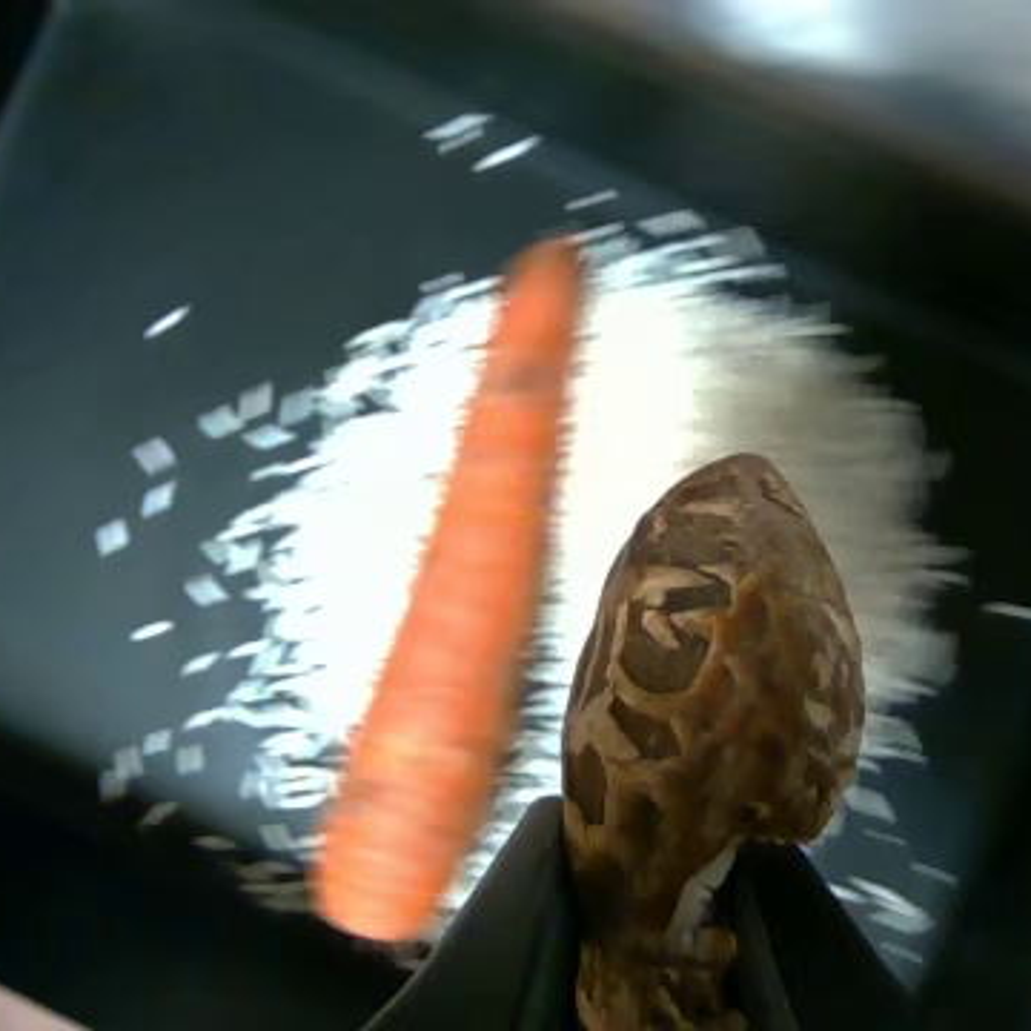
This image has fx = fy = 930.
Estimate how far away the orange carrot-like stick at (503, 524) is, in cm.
17.2
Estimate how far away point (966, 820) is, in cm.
18.5
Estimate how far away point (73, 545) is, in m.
0.19
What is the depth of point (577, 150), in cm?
19.0
